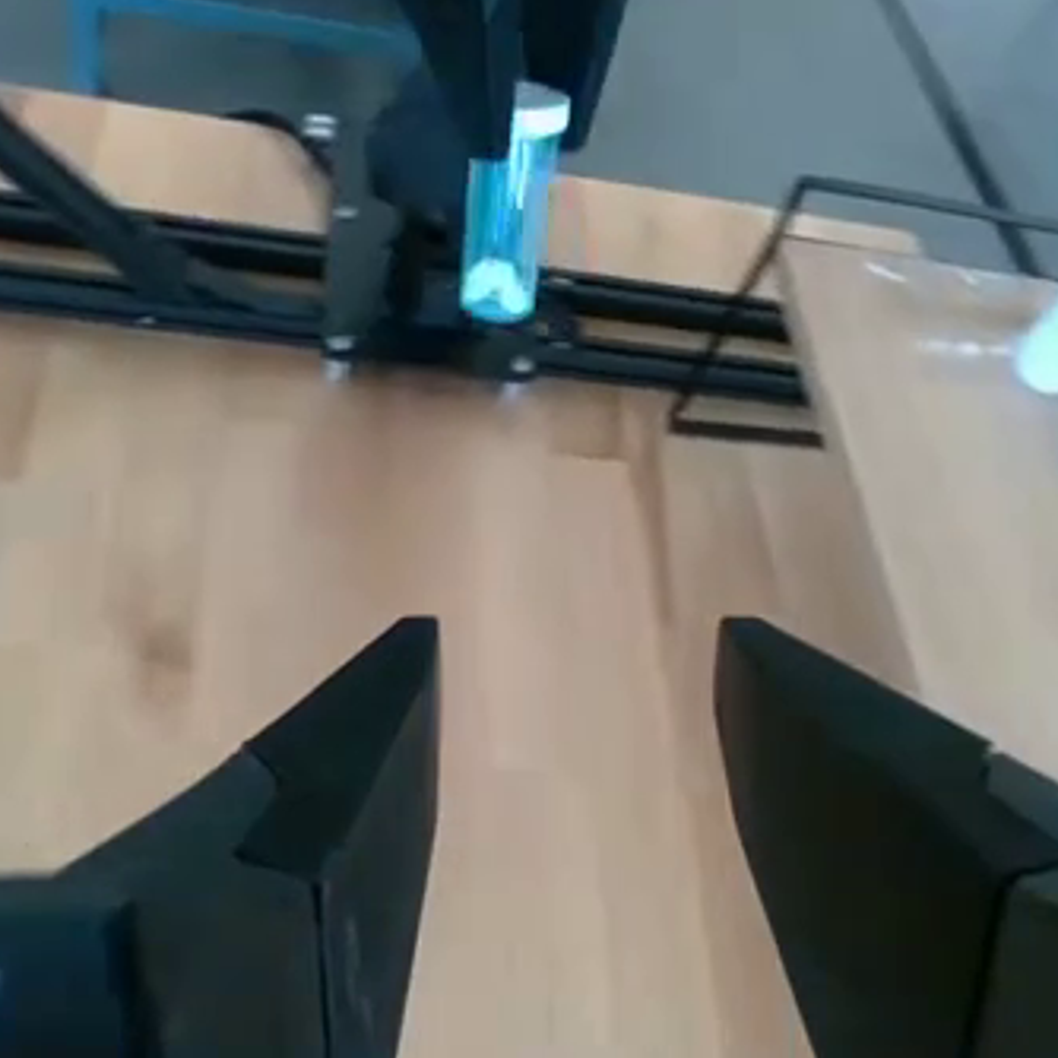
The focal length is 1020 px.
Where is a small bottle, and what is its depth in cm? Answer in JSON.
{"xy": [511, 182], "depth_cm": 27.2}
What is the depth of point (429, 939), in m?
0.43
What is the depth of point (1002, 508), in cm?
44.9
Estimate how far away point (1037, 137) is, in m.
2.81
